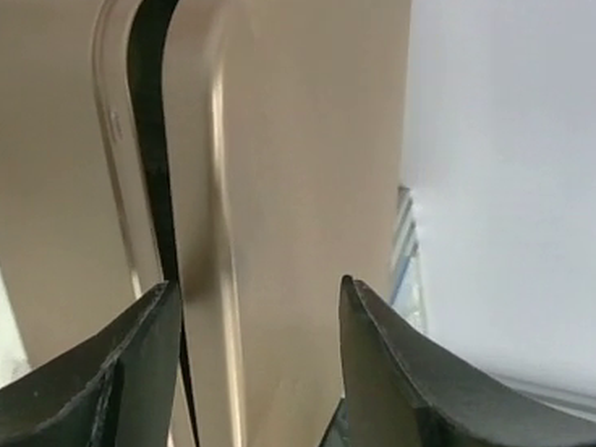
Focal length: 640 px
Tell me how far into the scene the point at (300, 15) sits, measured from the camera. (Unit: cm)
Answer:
about 16.5 centimeters
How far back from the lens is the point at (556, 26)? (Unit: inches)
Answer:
about 17.1 inches
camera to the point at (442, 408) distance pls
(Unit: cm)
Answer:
about 7.6 centimeters
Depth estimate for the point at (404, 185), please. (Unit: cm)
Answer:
about 59.5 centimeters
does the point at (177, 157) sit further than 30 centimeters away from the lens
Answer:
no
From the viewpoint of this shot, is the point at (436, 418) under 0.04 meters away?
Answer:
no
